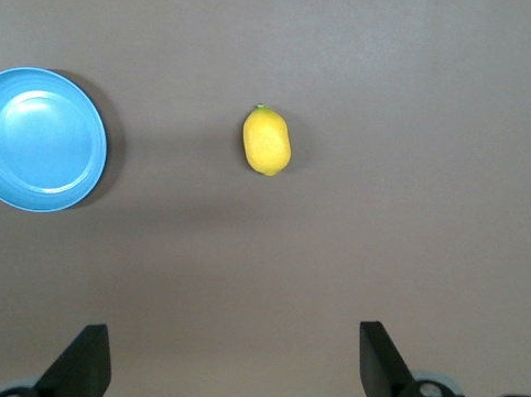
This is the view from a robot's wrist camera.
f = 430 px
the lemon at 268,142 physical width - 0.06 m
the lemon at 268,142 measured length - 0.09 m
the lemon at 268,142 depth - 0.53 m
